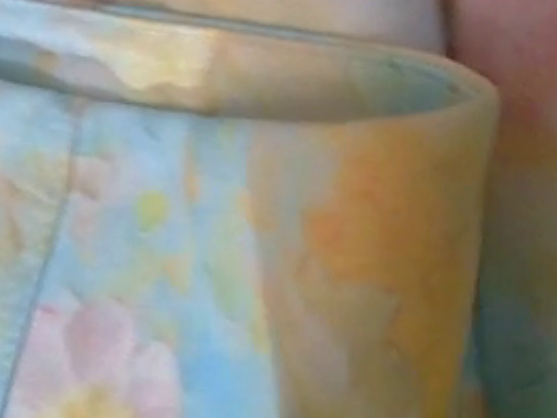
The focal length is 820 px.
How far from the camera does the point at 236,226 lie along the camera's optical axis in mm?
121

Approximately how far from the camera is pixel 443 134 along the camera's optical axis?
0.076 meters

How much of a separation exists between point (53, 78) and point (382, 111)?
0.231 ft

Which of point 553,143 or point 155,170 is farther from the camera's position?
point 155,170

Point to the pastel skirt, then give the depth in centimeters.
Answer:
[97, 258], 13.9 centimeters

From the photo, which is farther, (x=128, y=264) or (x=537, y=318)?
(x=128, y=264)

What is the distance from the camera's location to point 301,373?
0.082m

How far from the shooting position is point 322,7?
10.7cm

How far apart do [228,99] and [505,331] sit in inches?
2.02

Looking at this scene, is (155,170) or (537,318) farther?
(155,170)

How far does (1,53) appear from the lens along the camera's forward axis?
6.00 inches

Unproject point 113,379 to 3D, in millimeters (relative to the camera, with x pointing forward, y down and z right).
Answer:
(135, 27, -26)

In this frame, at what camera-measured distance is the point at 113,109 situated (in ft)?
0.451

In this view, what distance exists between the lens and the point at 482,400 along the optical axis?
0.104 meters

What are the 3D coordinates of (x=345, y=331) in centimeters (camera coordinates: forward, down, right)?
(7.9, 1.2, 0.6)

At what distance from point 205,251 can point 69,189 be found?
1.22 inches

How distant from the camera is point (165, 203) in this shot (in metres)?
0.131
